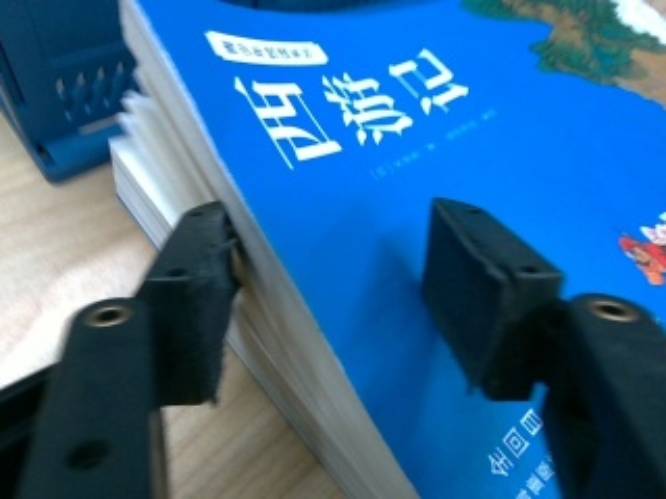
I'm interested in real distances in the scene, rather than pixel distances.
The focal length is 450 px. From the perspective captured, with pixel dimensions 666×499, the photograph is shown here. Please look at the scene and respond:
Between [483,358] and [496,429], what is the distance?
2.0cm

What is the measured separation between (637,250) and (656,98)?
8.4 centimetres

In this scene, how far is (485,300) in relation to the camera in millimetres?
79

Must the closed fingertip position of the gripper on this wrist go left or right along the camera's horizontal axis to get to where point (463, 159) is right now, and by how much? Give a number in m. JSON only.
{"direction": "right", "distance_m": 0.037}

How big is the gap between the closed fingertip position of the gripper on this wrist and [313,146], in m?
0.032

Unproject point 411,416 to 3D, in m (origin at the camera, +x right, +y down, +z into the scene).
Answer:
(0.015, 0.032, 0.088)

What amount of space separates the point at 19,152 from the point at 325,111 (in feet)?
0.337

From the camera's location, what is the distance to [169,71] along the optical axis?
0.364 feet

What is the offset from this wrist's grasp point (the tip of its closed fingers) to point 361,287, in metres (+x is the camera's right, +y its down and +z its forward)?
(0.004, 0.006, -0.013)

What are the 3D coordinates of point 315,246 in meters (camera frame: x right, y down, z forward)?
(-0.004, -0.001, 0.108)

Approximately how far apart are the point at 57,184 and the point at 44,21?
0.161 feet

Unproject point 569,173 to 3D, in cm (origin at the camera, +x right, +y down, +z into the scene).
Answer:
(7.5, -2.4, 14.9)

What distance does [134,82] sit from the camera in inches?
5.72

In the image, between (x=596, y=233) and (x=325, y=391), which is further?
(x=596, y=233)

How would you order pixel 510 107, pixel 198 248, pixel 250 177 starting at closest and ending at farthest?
pixel 198 248, pixel 250 177, pixel 510 107

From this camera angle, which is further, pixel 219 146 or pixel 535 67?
pixel 535 67

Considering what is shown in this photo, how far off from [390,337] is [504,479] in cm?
3.3

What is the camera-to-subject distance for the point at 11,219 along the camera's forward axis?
5.11 inches

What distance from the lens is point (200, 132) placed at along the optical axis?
10.8cm

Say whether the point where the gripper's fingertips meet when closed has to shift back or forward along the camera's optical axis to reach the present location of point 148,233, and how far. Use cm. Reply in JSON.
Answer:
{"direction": "forward", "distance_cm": 2.3}

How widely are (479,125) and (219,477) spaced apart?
129 mm

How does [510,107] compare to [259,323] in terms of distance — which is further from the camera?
[510,107]

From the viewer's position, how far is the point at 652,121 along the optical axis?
6.93 inches

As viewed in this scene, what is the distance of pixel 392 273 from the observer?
10.3cm

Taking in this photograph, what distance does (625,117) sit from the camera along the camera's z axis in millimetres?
174

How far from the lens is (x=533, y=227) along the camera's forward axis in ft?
0.410

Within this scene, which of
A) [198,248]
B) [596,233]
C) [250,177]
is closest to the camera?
[198,248]
